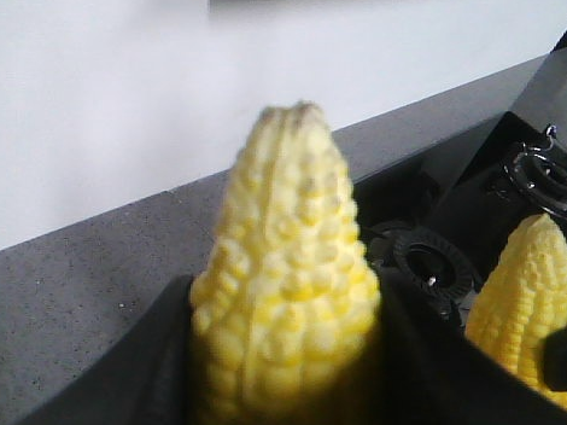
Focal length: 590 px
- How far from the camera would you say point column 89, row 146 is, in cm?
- 55.9 cm.
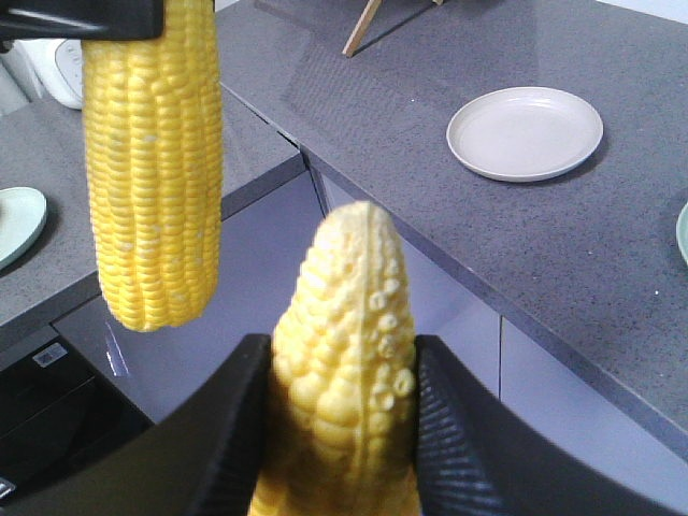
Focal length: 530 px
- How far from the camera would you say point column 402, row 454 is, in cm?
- 11.3 cm.
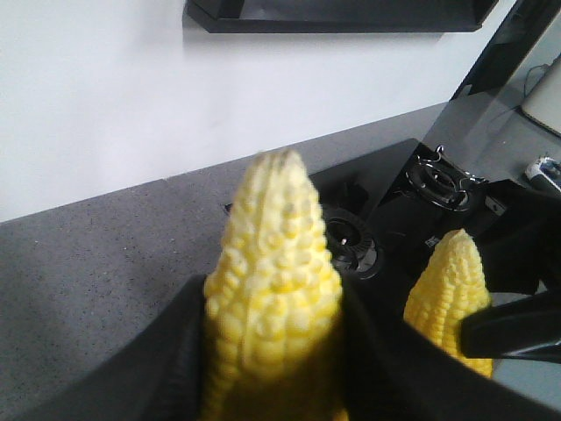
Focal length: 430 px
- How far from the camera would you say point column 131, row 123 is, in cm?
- 61.9 cm.
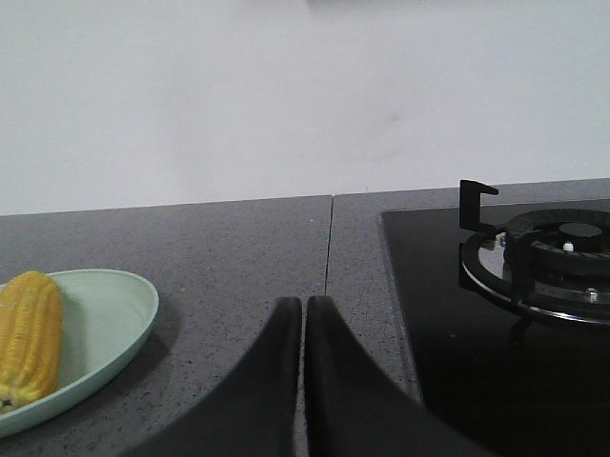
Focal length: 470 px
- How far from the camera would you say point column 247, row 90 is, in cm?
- 62.4 cm.
